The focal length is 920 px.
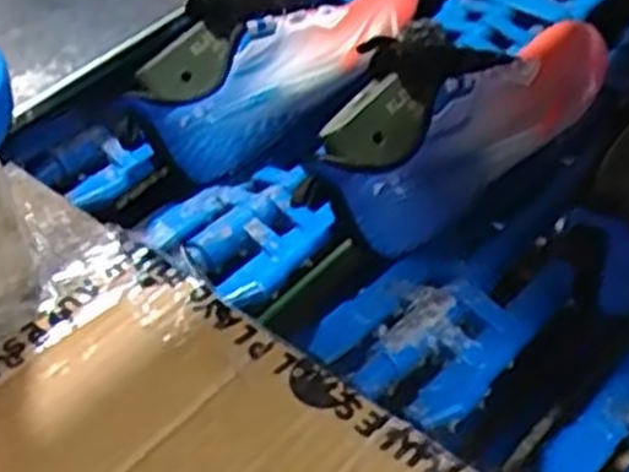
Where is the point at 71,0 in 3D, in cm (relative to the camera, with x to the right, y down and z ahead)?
(-17.5, -16.9, 66.2)

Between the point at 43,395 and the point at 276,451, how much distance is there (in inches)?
4.50

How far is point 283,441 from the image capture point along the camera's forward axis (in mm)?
410

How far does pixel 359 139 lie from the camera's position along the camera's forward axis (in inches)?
21.63

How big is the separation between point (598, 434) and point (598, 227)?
0.102 m

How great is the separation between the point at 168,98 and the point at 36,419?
0.254m

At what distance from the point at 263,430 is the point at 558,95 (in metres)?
0.303

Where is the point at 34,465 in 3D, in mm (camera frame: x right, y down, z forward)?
(-123, 101, 399)

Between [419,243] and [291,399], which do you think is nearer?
[291,399]

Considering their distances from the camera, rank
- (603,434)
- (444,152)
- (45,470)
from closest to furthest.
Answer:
(45,470), (603,434), (444,152)

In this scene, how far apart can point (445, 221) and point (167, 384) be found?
20.7cm

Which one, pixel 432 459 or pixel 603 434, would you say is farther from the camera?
pixel 603 434

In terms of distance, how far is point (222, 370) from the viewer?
1.434ft

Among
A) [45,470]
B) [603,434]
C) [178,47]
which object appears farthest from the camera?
[178,47]

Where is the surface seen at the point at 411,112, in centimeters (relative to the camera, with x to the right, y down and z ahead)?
(5.8, -7.4, 55.6)

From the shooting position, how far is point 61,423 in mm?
416

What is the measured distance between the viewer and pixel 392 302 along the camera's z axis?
526mm

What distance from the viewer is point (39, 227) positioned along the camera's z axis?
20.27 inches

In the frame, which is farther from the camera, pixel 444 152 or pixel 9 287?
pixel 444 152

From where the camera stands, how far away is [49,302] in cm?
47.3

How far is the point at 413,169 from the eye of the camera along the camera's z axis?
1.770ft

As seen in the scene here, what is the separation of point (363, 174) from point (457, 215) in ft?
0.215

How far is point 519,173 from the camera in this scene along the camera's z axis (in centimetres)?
58.7
